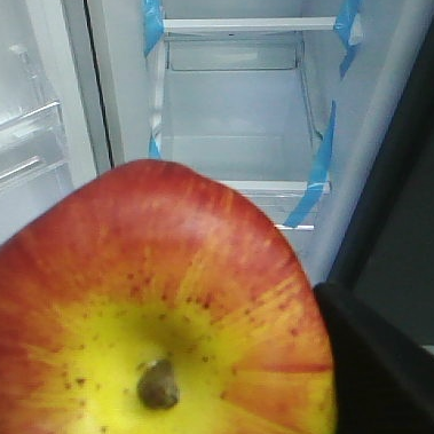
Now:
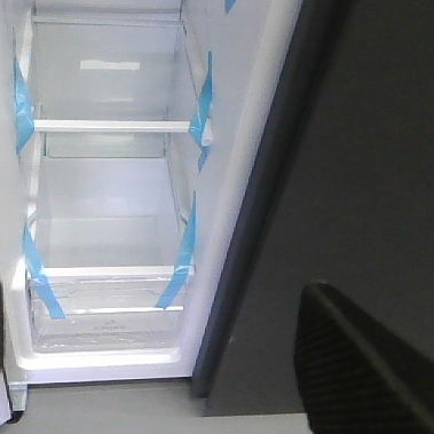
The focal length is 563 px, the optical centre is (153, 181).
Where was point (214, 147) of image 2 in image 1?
[364, 45]
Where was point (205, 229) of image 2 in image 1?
[346, 141]
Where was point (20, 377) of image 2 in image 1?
hidden
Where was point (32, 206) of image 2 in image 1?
[157, 118]
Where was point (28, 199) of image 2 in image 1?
[153, 110]
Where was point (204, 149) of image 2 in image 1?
[351, 49]
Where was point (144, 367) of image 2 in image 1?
hidden
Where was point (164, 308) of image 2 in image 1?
[293, 227]
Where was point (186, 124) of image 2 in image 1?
[330, 20]
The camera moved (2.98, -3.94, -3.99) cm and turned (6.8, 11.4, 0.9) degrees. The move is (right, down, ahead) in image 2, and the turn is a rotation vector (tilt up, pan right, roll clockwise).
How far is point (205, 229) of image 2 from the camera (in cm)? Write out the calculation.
Match in image 1: (346, 141)
Lens distortion: small
With the camera's turn undone = (346, 141) rotated by (-6.8, -11.4, -0.9) degrees = (227, 206)
Shift in y = 206 − 229 = -23 px
Pixels from centre = 206 − 181 = 25 px
Depth = (focal length × move down − pixels from centre × move ahead) ÷ shift = (563 × (-3.94) − 25 × (-3.99)) ÷ (-23) = (-2218.22 − (-99.75)) ÷ (-23) = -2118.47 ÷ (-23) = 92.1 cm
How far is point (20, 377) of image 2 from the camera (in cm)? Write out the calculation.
Match in image 1: hidden, so can't triangulate
Depth ≈ 110.1 cm
